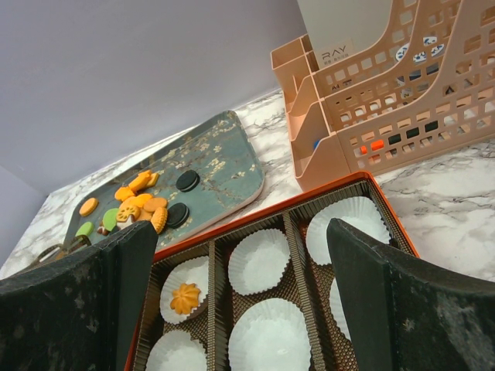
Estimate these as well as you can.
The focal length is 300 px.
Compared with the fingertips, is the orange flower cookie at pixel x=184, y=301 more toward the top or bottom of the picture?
The orange flower cookie at pixel x=184, y=301 is nearer the bottom of the picture than the fingertips.
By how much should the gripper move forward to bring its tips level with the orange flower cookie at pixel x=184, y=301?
Around 5.9 centimeters forward.
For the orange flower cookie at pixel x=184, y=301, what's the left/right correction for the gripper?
Close to 7.9 centimeters to the left.
